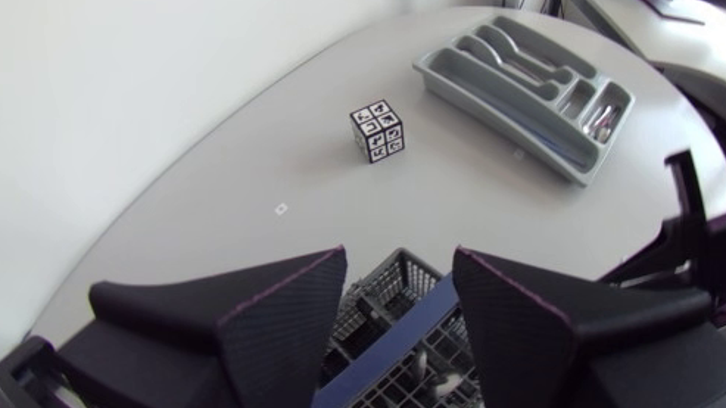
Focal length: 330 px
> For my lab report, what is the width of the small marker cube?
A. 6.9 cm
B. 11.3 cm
A
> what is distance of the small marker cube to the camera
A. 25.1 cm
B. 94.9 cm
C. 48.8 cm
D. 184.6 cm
C
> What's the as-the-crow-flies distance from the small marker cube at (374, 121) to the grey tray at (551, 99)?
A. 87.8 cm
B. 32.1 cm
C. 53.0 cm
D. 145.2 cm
B
